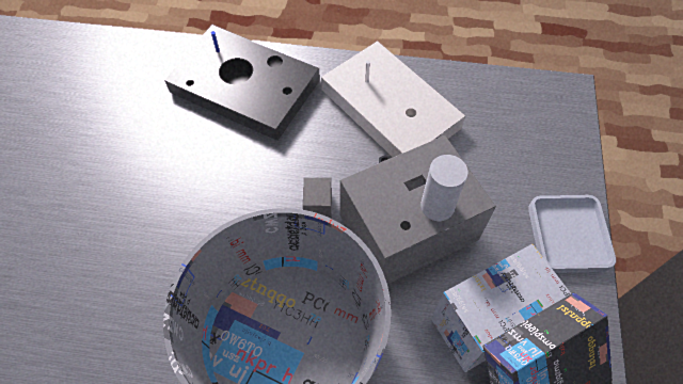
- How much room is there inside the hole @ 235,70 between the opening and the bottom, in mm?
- Roughly 18 millimetres
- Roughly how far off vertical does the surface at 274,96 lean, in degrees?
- Roughly 90 deg
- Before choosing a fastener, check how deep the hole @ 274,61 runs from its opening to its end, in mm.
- Roughly 7 millimetres
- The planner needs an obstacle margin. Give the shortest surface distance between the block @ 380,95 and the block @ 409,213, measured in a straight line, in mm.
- Roughly 17 millimetres
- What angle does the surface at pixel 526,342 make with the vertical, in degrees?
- Roughly 55 deg
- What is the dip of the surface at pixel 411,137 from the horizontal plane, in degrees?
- Roughly 0 deg
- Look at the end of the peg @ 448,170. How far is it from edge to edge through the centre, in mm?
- Roughly 29 millimetres
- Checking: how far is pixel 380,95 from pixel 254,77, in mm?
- Roughly 139 millimetres
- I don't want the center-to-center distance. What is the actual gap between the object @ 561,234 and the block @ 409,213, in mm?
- Roughly 54 millimetres
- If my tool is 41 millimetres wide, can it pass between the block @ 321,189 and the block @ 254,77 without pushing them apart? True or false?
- True
